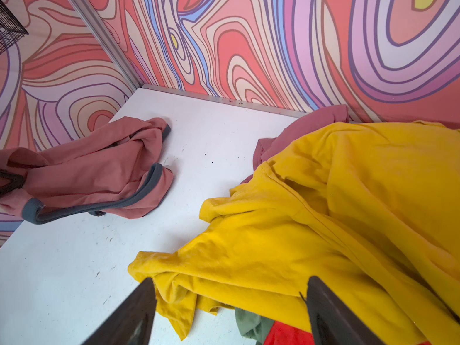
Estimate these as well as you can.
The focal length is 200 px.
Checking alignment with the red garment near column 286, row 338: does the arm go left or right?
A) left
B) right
B

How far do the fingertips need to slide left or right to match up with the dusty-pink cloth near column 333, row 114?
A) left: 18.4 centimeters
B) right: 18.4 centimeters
B

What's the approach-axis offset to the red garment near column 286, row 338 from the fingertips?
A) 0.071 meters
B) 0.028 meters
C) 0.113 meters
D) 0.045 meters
D

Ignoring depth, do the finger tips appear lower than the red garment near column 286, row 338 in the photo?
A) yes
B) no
B

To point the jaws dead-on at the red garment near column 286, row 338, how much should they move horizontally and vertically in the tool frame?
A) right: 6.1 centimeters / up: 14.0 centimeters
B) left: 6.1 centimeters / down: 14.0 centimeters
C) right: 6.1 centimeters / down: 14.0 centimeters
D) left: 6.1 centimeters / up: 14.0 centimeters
C

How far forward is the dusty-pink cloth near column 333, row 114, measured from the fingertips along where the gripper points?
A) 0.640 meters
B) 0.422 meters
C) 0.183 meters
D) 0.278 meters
D

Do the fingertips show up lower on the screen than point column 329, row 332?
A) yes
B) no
B

